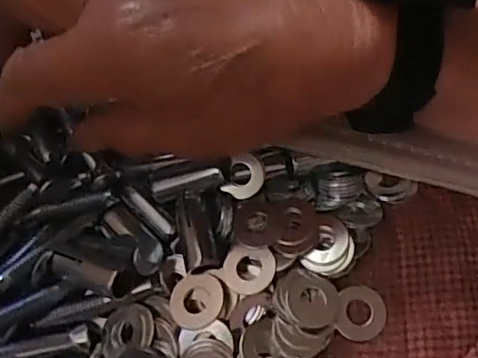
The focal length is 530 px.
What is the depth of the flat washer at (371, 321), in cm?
21.3
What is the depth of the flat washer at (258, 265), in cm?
21.5
